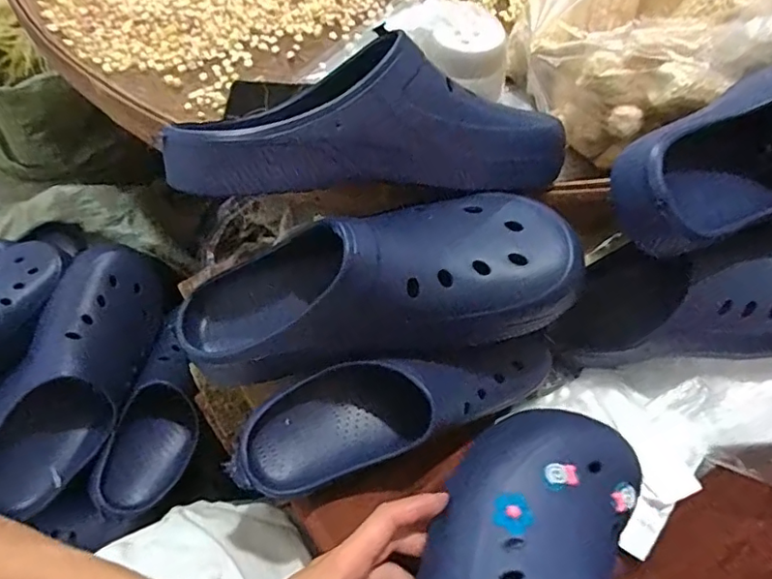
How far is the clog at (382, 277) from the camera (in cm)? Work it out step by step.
Opposite edges: (176, 320), (582, 252)
True size ≈ 29.9 cm
Size in pixels = sqrt((582 - 176)^2 + (320 - 252)^2) = 412 px
Focal length ≈ 550 px
Distance from the camera = focal length * true size / size in pixels = 550 * 29.9 / 412 = 39.9 cm
